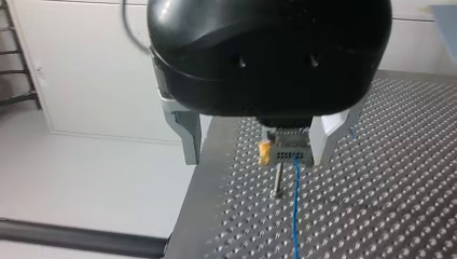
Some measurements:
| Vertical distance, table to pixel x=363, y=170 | 0.0 cm |
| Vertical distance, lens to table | 34.1 cm |
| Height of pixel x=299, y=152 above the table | 13.0 cm |
